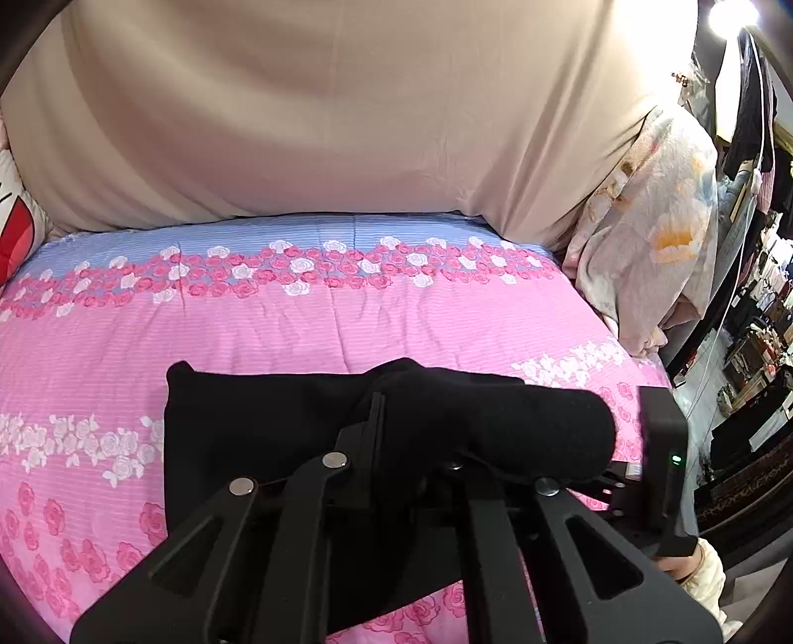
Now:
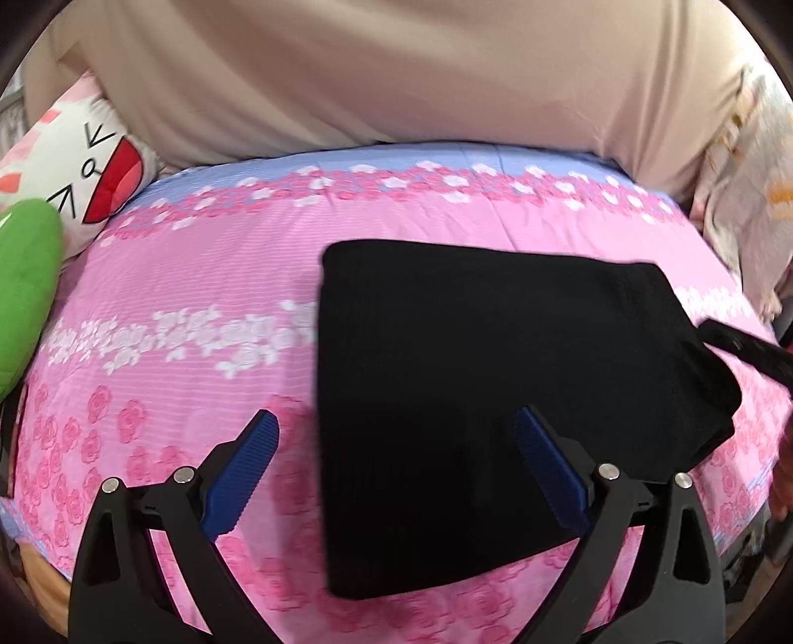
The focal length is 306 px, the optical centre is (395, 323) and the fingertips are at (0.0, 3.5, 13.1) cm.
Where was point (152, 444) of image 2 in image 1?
[73, 537]
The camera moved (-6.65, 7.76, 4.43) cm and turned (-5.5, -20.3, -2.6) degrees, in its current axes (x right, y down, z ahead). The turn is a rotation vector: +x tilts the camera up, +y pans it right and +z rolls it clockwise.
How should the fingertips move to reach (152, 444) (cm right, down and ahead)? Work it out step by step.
Match in image 1: (73, 537)
Lens distortion: too large to triangulate
Estimated depth ≈ 15.9 cm
Right of the camera ≈ -17.9 cm
Down from the camera ≈ 9.0 cm
From the fingertips = (right, down, depth) − fingertips = (-17.9, 9.0, 15.9) − (0.0, 3.5, 13.1) = (-17.9, 5.5, 2.8) cm
Between the fingers? no
